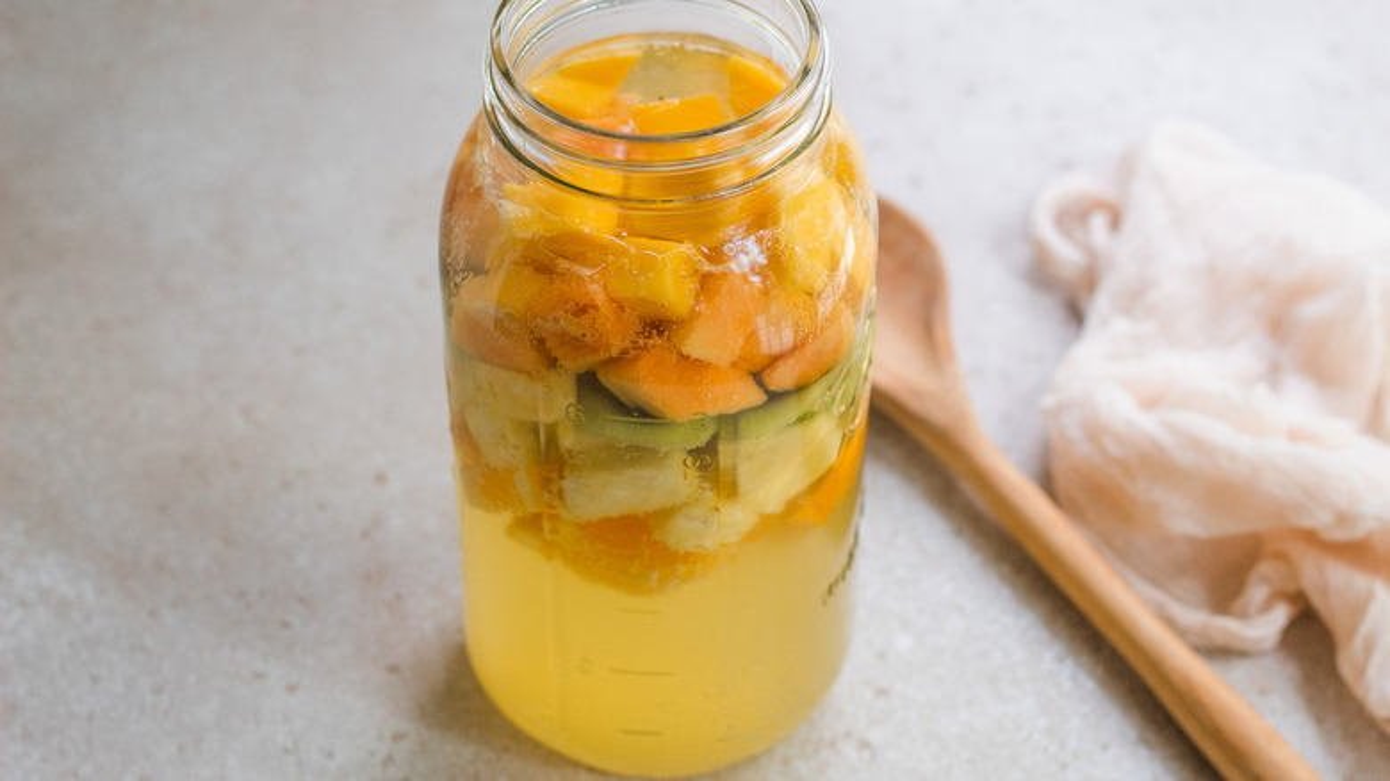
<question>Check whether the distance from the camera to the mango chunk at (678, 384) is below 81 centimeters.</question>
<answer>yes</answer>
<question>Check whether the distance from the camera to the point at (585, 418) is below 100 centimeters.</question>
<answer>yes</answer>
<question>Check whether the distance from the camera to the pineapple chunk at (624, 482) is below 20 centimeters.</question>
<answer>no</answer>
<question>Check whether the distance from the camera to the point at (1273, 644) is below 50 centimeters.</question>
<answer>no</answer>
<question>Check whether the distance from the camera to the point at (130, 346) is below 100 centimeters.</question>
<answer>yes</answer>
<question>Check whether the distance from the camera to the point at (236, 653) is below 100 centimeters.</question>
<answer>yes</answer>
